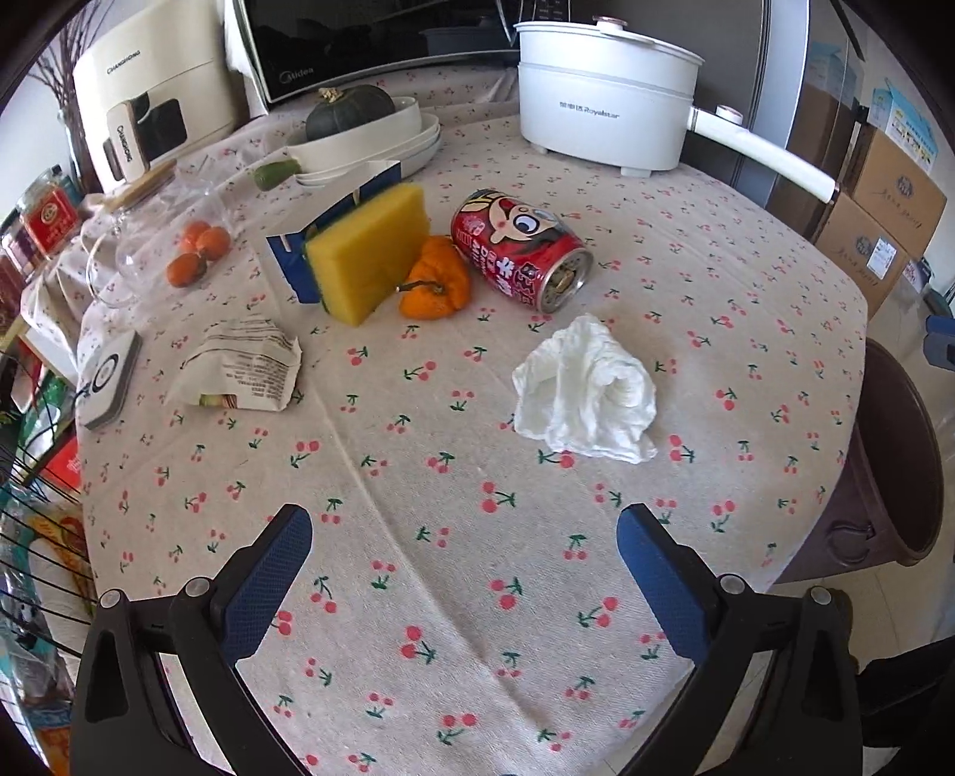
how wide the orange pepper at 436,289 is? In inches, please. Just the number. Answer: 1.5
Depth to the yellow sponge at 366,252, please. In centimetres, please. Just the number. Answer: 19.1
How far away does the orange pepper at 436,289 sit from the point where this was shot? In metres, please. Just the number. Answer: 0.202
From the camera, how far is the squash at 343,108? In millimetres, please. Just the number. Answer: 263
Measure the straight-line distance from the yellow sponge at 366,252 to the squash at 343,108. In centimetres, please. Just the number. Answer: 23.0
